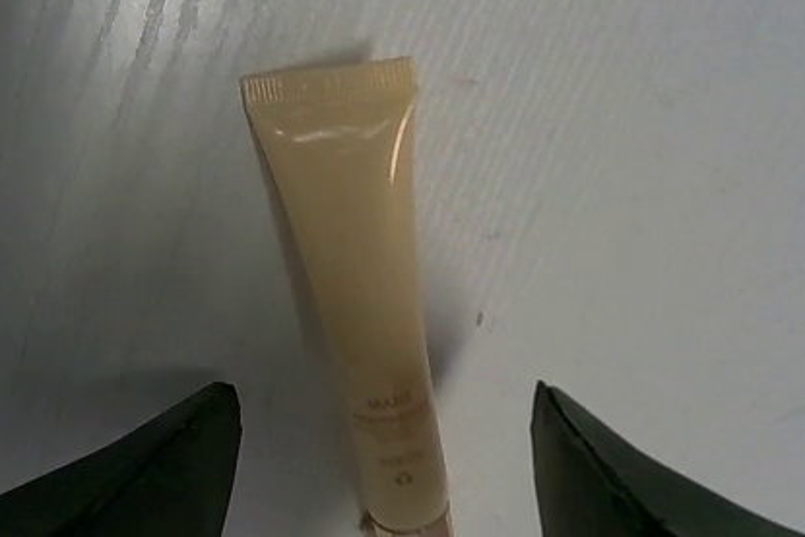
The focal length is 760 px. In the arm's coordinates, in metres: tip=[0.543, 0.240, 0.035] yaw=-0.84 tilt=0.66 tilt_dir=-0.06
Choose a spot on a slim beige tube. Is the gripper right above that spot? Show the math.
Slim beige tube: at (359, 305)
Going straight down, the gripper lands at: (383, 400)
Error right in the image ~ -0.003 m
Error up in the image ~ 0.020 m
Image right, in the arm's axes = (cos(yaw), sin(yaw)) = (cos(-0.84), sin(-0.84)) = (0.667, -0.745)
Image up, in the arm's axes = (-sin(yaw), cos(yaw)) = (0.745, 0.667)
Move = error right * image right + error up * image up = -0.003 * (0.667, -0.745) + 0.020 * (0.745, 0.667) = (0.013, 0.016) m
Target = tip + move = (0.543, 0.240) + (0.013, 0.016) = (0.556, 0.256) m
Length of the move = sqrt(0.013**2 + 0.016**2) = 0.021 m
Lined up (within 0.02 m)? 0.021 >= 0.02, so no
